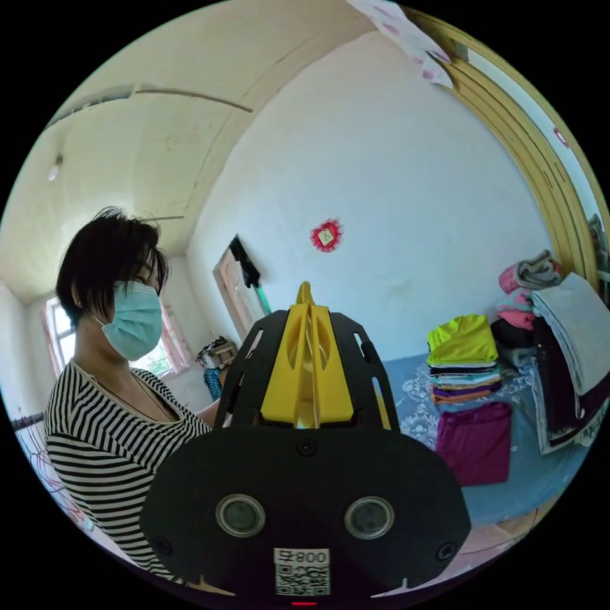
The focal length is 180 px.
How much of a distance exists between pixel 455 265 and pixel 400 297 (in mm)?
759

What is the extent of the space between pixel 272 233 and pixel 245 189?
120.9cm

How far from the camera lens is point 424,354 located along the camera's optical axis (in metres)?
1.991

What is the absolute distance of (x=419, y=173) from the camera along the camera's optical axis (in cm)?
135.2

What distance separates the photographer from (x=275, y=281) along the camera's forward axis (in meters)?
3.272

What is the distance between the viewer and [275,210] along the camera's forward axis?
271.0cm

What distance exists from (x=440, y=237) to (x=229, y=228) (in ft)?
13.201

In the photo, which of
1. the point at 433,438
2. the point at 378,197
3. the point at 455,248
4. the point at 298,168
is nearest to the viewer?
the point at 433,438

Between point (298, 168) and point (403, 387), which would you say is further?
point (298, 168)

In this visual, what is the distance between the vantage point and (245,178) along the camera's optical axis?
9.299 ft

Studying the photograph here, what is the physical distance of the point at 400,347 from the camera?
2206 millimetres

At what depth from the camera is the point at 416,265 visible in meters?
1.770

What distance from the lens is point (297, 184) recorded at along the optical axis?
2291 mm

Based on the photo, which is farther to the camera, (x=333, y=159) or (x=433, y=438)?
(x=333, y=159)

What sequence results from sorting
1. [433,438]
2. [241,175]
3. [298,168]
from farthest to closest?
[241,175] → [298,168] → [433,438]

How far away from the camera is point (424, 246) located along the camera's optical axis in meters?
1.640

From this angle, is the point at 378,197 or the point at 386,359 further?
the point at 386,359

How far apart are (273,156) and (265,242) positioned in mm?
1552

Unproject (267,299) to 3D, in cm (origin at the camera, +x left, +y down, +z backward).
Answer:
(80.2, -21.3, -357.2)

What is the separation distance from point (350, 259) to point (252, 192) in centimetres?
230.2

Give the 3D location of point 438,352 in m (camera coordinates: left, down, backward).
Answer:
(-1.085, 0.355, -1.220)

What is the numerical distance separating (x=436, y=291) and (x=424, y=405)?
48.22 inches

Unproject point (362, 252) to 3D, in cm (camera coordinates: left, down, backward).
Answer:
(-70.2, -72.8, -213.6)
